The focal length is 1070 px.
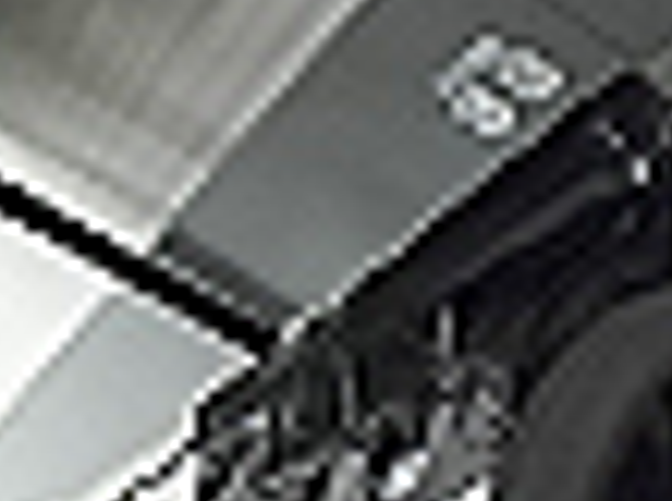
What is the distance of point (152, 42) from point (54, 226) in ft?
0.58

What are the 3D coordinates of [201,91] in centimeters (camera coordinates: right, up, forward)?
(-9.1, 10.8, 71.9)

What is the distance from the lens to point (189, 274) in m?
0.85

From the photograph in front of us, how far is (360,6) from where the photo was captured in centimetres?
56.7

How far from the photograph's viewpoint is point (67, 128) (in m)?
0.81

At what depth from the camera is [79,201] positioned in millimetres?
873

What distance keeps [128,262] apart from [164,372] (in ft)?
0.78

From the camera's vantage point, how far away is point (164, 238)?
0.83 metres

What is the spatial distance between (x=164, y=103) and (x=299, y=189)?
119 mm

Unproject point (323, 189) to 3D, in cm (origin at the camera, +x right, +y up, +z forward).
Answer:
(-0.8, 4.0, 69.7)

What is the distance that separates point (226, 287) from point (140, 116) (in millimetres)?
159

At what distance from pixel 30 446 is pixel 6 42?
70.2cm

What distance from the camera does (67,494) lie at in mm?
1417

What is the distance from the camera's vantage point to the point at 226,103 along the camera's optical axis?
2.360ft

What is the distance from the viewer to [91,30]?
0.71 meters

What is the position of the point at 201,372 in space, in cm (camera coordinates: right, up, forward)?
(-12.4, -11.2, 98.6)

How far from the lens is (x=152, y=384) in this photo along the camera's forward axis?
1048 mm
